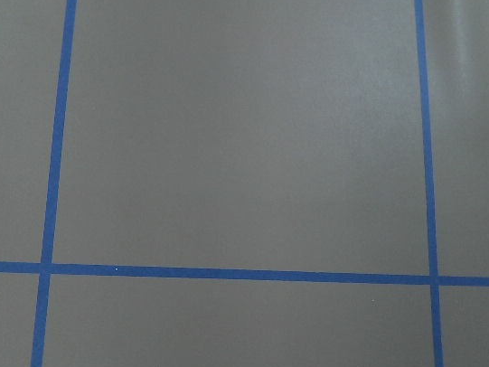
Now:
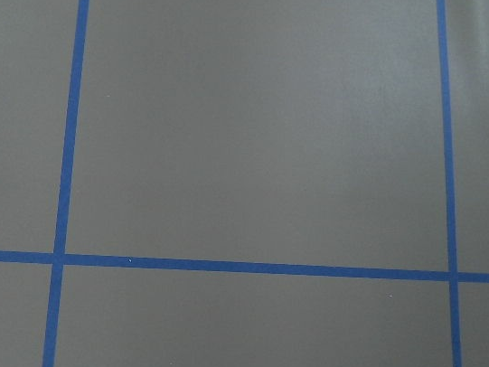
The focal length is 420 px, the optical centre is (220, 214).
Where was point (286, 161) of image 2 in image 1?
[269, 169]
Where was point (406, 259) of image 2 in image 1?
[388, 264]
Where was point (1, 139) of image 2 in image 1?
out of view
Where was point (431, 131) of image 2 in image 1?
[411, 138]
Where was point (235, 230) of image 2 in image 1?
[220, 237]
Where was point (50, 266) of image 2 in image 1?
[37, 275]
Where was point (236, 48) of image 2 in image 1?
[219, 60]
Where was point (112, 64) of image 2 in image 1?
[98, 77]
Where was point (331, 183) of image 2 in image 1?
[313, 191]
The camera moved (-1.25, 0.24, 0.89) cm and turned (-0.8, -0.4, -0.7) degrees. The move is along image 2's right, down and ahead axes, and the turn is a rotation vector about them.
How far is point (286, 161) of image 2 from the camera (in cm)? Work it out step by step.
Match in image 1: (269, 169)
Lens distortion: small
Corrected for the turn = (269, 169) rotated by (0.8, 0.4, 0.7) degrees = (273, 164)
Parallax in x = 273 - 286 = -13 px
Pixels from centre = 273 - 220 = 53 px
Depth = (focal length × move right - pixels from centre × move ahead) / parallax = (420 × (-1.25) - 53 × 0.89) / (-13) = (-525 - 47.17) / (-13) = -572.17 / (-13) = 44.0 cm
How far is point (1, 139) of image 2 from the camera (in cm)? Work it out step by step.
Match in image 1: out of view, so can't triangulate
Depth ≈ 39.4 cm
